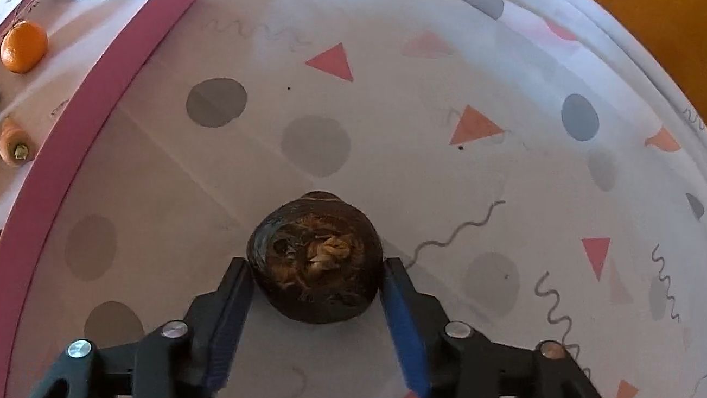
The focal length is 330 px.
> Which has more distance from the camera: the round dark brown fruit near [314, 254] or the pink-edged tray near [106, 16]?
The pink-edged tray is deeper.
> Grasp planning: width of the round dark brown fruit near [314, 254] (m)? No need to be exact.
It measures about 0.04 m.
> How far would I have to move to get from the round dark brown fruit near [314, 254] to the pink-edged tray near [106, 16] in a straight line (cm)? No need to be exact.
Estimated: 23 cm.
